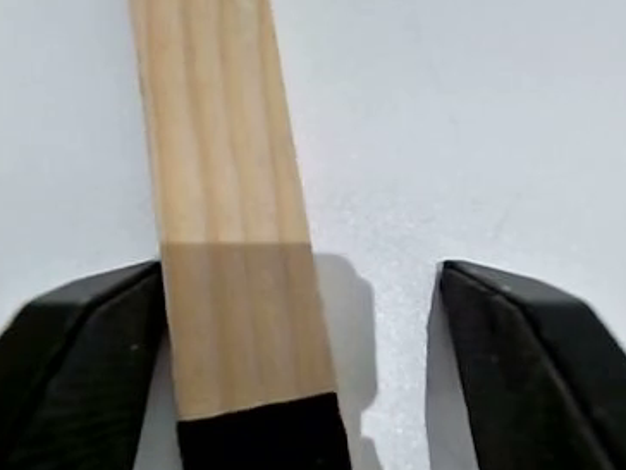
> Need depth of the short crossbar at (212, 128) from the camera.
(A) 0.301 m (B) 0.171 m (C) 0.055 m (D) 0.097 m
(D) 0.097 m
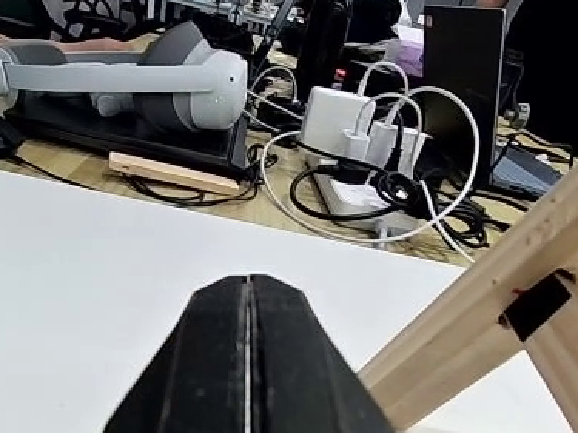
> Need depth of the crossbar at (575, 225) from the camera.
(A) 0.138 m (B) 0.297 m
(A) 0.138 m
